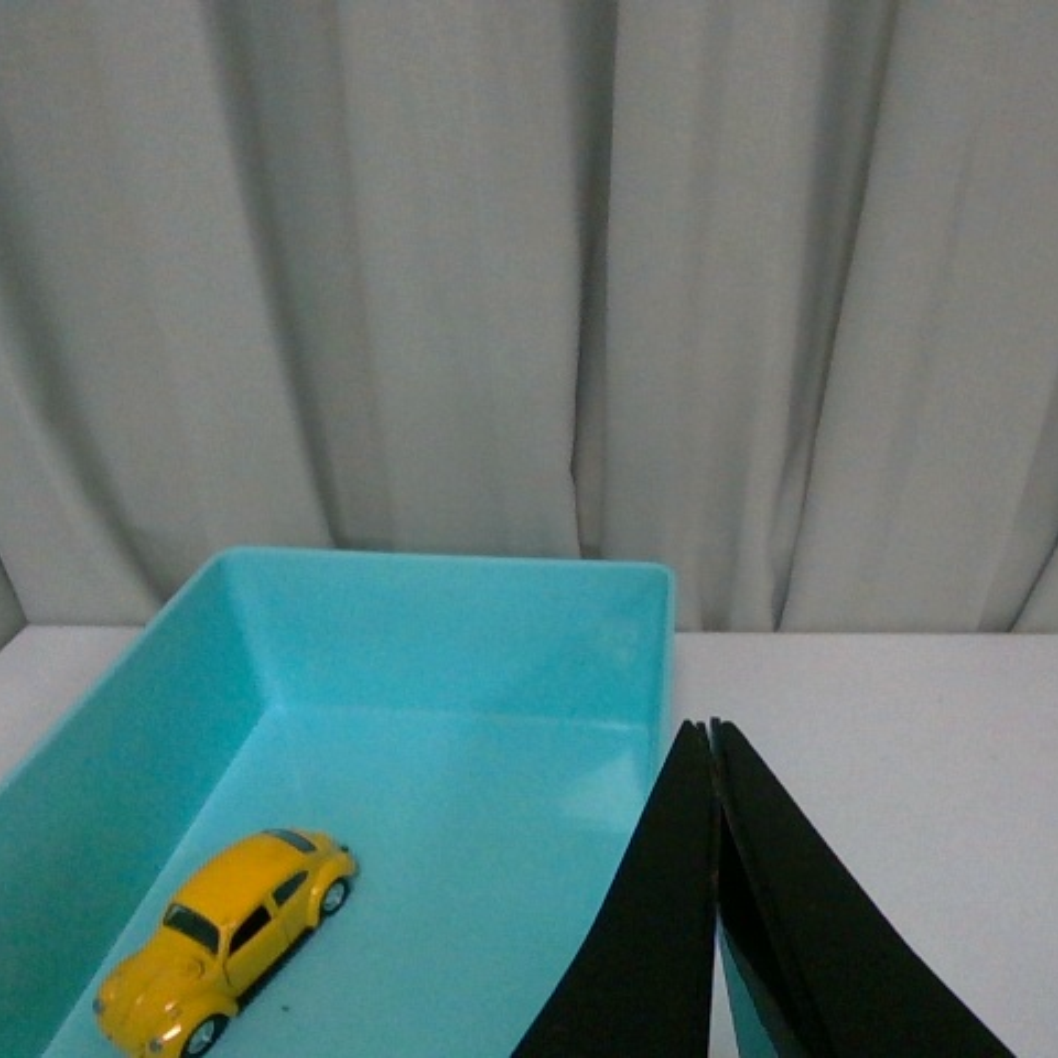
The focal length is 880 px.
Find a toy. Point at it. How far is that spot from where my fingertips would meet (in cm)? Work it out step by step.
Where the fingertips would meet: pixel (689, 727), depth ~ 10.2 cm
Toy: pixel (168, 1001), depth ~ 31.4 cm
Forward = object depth - fingertip depth = 31.4 - 10.2 = 21.2 cm
Right of the fingertips ~ -16.9 cm
Down from the fingertips ~ 14.5 cm
Distance = sqrt(forward**2 + right**2 + down**2) = sqrt(21.2**2 + (-16.9)**2 + 14.5**2) = 30.7 cm
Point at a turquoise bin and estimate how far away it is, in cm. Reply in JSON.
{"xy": [452, 715], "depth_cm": 49.3}
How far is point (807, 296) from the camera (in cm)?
45.0
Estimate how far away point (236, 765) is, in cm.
46.2
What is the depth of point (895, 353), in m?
0.446
